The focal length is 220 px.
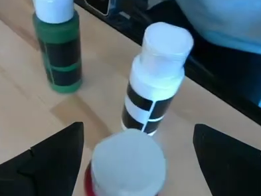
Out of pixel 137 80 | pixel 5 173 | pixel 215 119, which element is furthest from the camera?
pixel 215 119

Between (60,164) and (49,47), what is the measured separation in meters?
0.110

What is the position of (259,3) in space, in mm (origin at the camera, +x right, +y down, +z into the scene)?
(265, -194, 450)

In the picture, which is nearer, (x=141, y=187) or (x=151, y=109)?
(x=141, y=187)

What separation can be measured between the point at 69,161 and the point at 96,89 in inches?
5.30

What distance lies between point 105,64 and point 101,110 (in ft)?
0.194

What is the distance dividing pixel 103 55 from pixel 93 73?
2.9 cm

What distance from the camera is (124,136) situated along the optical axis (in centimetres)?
8.0

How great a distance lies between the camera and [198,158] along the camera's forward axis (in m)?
0.102

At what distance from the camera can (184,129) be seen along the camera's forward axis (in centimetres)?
20.1

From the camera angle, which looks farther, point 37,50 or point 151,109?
point 37,50

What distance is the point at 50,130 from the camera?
181 millimetres

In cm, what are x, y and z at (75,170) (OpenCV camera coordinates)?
(-2.4, 3.1, 9.1)

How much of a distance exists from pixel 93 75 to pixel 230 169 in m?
0.170

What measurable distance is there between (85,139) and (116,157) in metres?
0.113

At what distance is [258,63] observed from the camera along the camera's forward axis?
0.598 metres

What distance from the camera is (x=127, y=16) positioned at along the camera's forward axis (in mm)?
263

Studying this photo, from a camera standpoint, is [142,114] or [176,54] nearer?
[176,54]

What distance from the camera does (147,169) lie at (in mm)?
74

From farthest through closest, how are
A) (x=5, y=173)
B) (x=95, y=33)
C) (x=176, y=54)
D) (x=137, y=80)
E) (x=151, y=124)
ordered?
(x=95, y=33)
(x=151, y=124)
(x=137, y=80)
(x=176, y=54)
(x=5, y=173)

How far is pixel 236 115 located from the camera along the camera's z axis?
0.721ft

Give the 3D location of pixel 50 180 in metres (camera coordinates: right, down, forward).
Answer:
(-0.025, 0.026, 0.066)

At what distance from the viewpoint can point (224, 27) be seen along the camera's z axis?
49.6 centimetres
